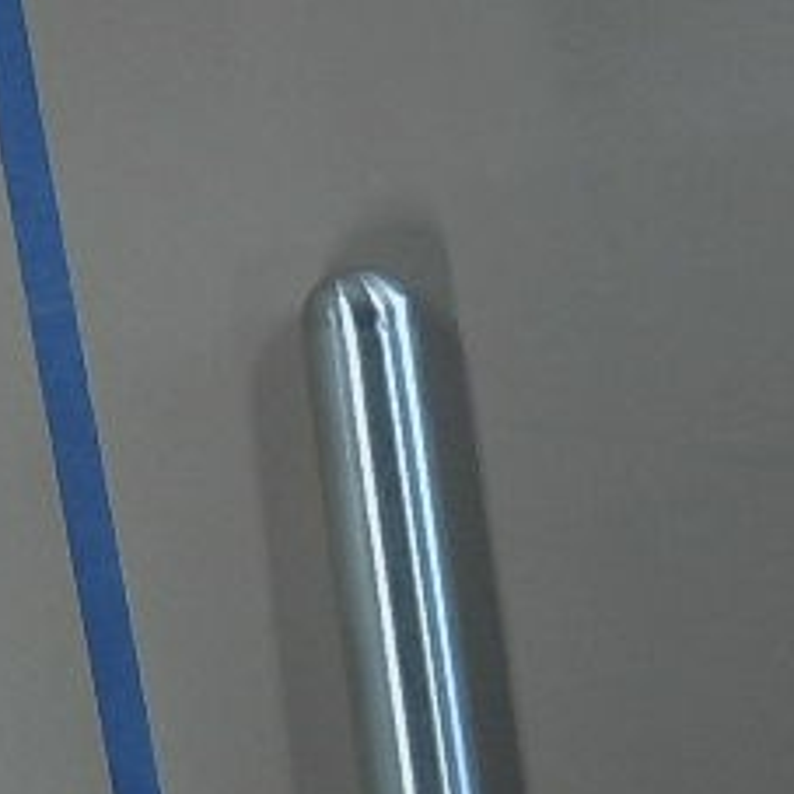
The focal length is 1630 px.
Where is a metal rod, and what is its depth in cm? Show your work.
Position in the image: (369, 383)
Opposite edges: (353, 704), (464, 689)
Apparent size = √((464 − 353)² + (704 − 689)²) = 112 px
Real size ≈ 2.3 cm
Distance = focal length × real size / apparent size = 1630 × 2.3 / 112 = 33.5 cm
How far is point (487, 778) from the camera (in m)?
0.35
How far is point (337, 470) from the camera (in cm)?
34.1
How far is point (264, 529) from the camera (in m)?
0.35
